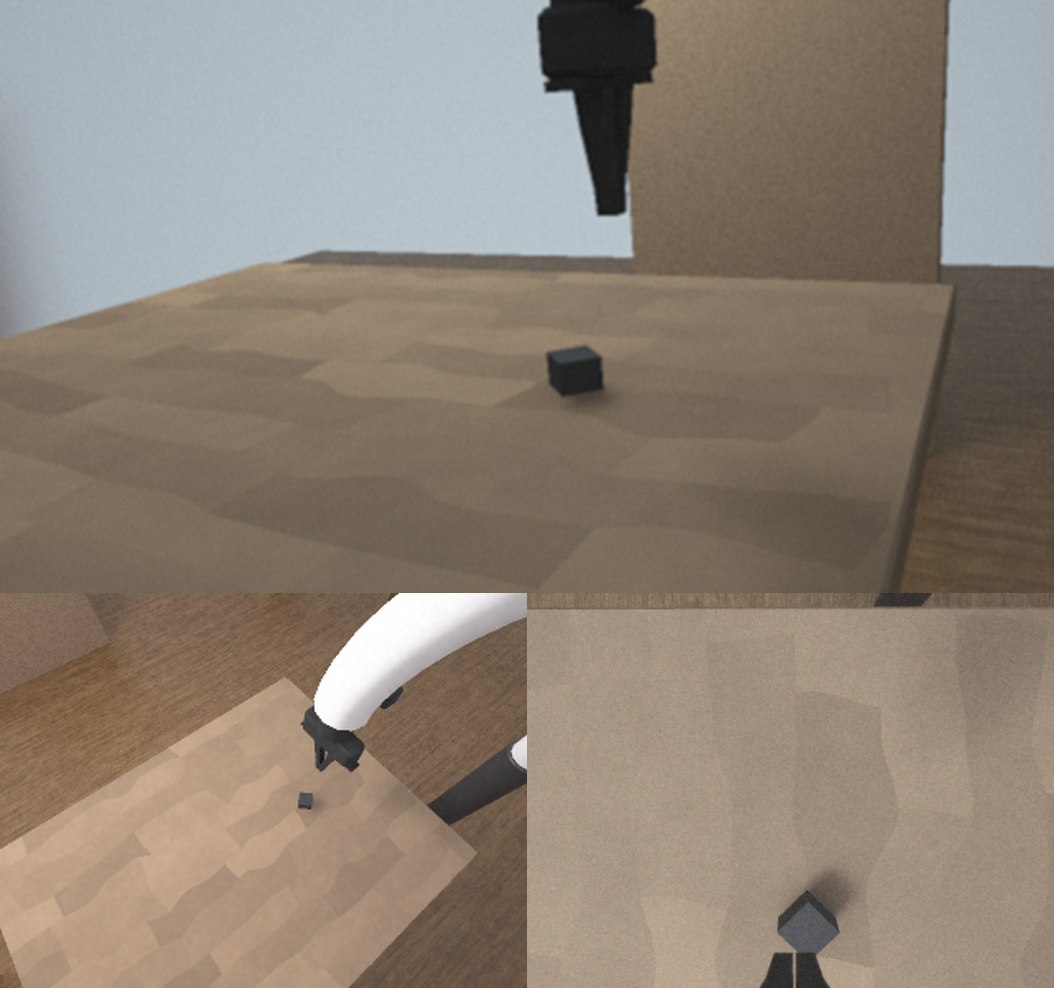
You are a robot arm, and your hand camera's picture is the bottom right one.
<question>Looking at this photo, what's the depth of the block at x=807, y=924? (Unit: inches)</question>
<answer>8.7 in</answer>
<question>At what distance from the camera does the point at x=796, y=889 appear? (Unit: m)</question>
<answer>0.241 m</answer>
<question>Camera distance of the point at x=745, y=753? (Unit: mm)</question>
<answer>234 mm</answer>
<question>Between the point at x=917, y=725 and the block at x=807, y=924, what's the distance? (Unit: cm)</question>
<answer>14.0 cm</answer>
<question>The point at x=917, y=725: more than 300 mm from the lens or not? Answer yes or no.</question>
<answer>no</answer>
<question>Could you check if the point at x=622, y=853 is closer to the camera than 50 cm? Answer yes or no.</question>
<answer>yes</answer>
